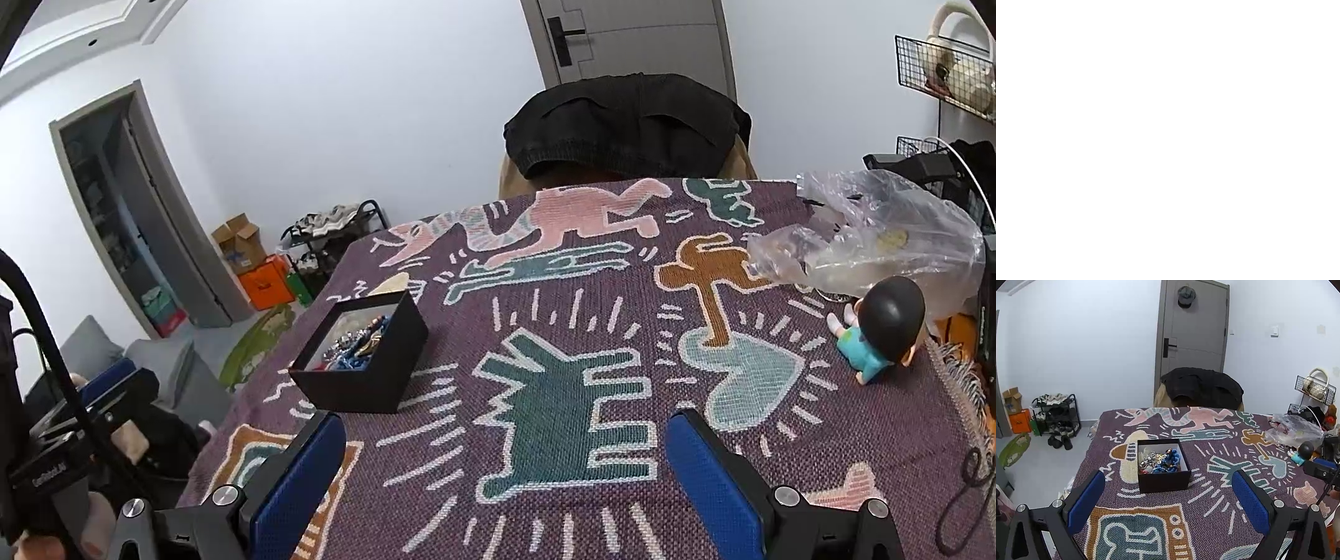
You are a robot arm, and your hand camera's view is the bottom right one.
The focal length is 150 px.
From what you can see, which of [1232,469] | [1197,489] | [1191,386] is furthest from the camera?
[1191,386]

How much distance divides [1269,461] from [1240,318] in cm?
164.5

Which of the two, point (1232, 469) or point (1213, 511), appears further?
point (1232, 469)

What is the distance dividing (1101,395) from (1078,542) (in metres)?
1.79

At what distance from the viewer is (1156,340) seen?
1.56 metres

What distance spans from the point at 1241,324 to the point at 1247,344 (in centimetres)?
26.9

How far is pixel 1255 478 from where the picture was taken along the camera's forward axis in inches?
13.03

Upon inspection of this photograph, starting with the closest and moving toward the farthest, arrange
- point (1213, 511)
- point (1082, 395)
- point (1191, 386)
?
point (1213, 511) < point (1191, 386) < point (1082, 395)

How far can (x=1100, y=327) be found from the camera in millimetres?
1366

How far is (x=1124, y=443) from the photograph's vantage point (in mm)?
439

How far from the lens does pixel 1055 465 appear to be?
118.1cm

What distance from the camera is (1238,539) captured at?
19.0cm

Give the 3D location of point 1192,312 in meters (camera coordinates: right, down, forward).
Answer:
(0.293, -1.276, 1.453)

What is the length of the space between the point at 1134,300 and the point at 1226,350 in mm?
1286

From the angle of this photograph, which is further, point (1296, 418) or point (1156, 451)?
point (1296, 418)

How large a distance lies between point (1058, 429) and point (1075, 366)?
802 millimetres

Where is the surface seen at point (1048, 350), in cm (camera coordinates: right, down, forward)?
(-147.6, -88.7, 130.3)

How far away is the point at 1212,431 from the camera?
0.54 m

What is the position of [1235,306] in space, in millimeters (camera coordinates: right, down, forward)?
(810, -1372, 1313)

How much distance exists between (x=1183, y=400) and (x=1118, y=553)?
2.403 feet

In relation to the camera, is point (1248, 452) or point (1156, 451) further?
point (1248, 452)

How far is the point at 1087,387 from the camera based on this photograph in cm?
164.9

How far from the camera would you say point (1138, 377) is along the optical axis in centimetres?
173.0
